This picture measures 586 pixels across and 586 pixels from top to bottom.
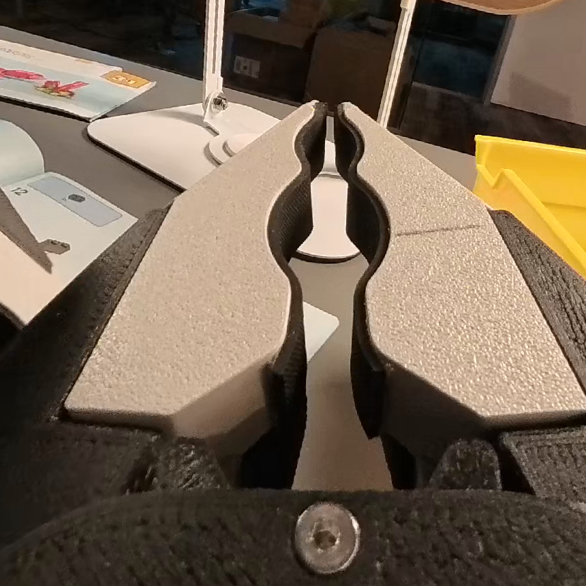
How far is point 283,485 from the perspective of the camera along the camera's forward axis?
19.7 cm

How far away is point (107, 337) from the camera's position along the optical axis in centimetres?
7.9

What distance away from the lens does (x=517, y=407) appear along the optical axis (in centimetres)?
6.9

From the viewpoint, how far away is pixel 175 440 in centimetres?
7.0

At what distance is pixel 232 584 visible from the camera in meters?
0.055

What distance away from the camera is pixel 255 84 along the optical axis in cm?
302.9

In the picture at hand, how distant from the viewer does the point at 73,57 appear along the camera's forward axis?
1.674 ft

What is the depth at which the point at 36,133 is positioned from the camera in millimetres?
370

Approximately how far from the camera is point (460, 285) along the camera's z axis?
0.082 metres
